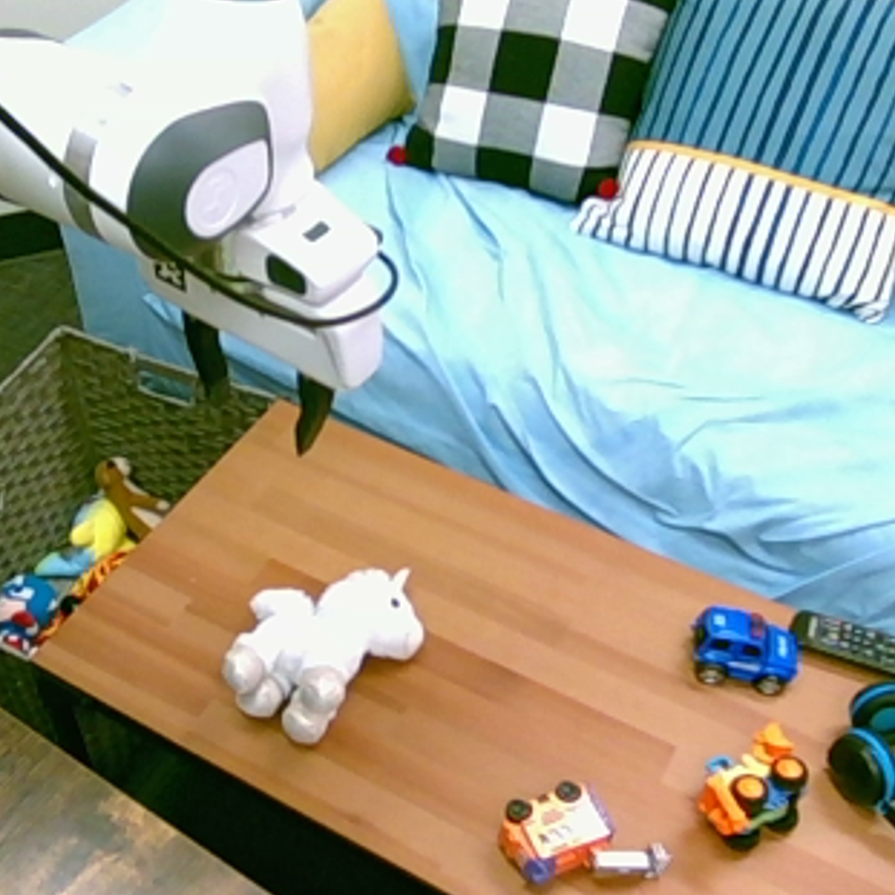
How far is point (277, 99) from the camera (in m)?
0.65
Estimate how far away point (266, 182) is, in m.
0.65
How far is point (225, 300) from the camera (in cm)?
80.0
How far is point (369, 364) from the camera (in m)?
0.77
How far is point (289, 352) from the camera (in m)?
0.79
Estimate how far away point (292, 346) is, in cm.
78.6
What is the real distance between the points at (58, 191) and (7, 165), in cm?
3.8
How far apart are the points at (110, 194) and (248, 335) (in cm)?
21.7
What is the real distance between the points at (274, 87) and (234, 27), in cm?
4.2
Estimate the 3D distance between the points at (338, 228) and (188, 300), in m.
0.15
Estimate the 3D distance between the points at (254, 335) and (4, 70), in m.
0.25
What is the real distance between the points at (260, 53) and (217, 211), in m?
0.09
